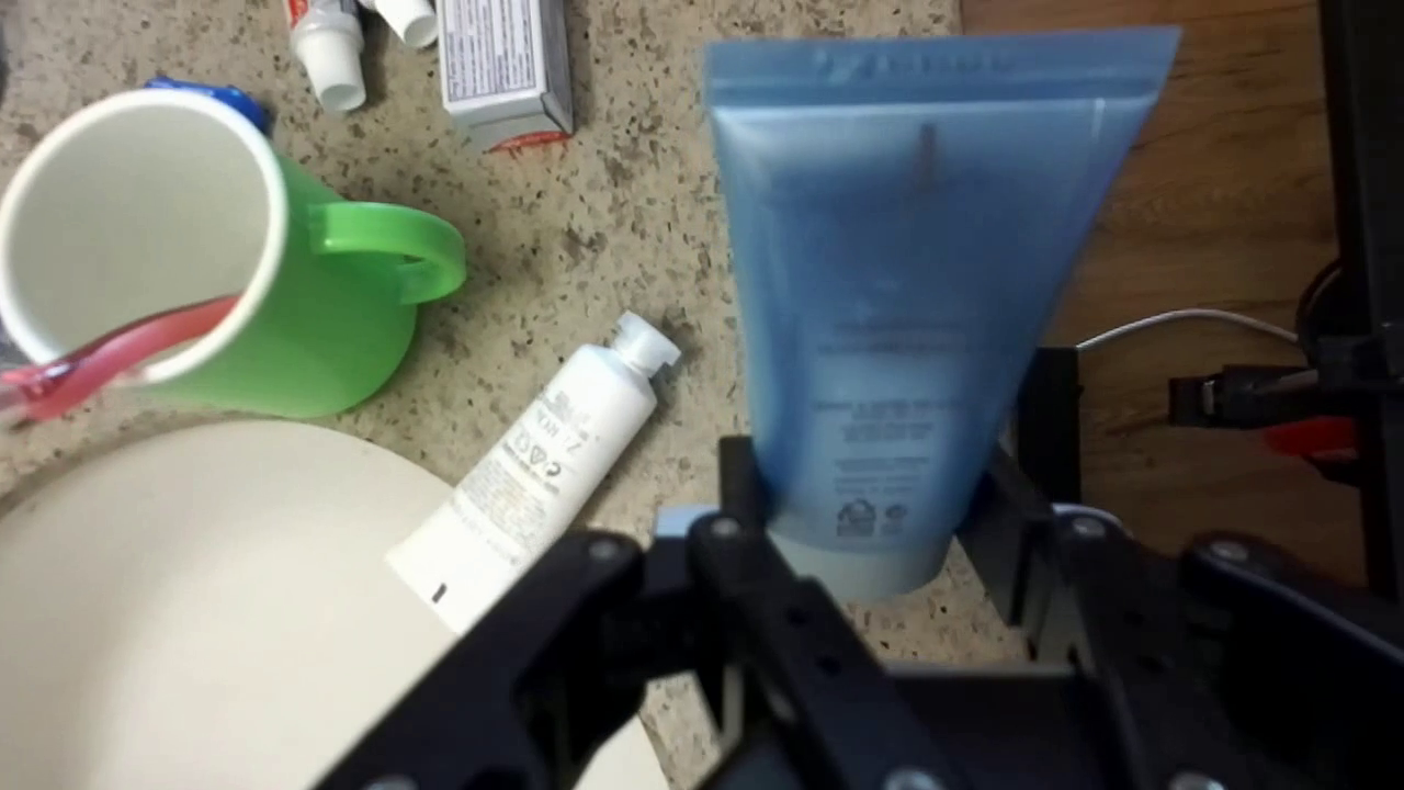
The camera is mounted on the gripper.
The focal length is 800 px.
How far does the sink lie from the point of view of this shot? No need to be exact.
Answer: 28 cm.
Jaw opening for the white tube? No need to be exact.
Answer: 3 cm.
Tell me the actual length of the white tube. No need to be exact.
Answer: 11 cm.
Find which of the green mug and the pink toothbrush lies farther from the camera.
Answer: The green mug.
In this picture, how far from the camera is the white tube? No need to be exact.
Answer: 24 cm.
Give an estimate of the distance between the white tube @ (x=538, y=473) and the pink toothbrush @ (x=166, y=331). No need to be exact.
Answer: 10 cm.
